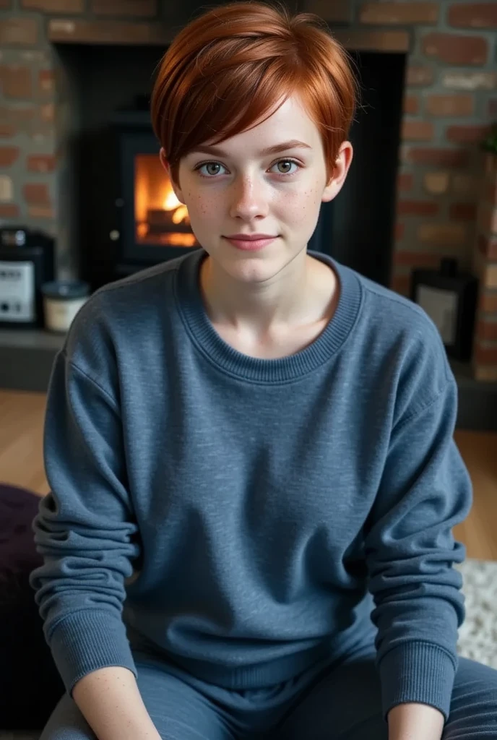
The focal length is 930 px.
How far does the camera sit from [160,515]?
1078 mm

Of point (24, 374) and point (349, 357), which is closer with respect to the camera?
point (349, 357)

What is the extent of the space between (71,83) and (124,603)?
2.34m

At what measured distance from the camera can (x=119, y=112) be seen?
118 inches

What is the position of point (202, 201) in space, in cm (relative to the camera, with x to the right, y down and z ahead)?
(-5, -18, 100)

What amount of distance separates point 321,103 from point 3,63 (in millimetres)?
2276

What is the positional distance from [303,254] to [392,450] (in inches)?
9.9

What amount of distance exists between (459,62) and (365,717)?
7.09 ft

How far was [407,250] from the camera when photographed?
2902mm

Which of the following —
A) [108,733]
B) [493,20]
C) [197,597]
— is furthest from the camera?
[493,20]

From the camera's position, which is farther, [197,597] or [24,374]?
[24,374]

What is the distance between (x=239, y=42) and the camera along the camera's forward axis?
37.3 inches

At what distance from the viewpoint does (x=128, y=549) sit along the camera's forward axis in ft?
3.58

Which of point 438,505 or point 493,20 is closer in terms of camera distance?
point 438,505

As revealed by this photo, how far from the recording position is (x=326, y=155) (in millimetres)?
1032

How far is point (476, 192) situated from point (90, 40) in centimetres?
129

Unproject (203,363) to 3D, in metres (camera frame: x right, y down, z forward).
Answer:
(-0.05, -0.01, 1.08)

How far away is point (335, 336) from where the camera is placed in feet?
3.58

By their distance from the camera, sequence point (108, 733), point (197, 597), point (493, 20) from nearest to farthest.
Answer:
point (108, 733) < point (197, 597) < point (493, 20)

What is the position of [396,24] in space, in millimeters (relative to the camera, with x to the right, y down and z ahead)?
(434, -1010, 2732)

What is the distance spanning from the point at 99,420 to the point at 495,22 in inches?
83.2

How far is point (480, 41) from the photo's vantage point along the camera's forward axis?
106 inches

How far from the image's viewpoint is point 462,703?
1.01 metres
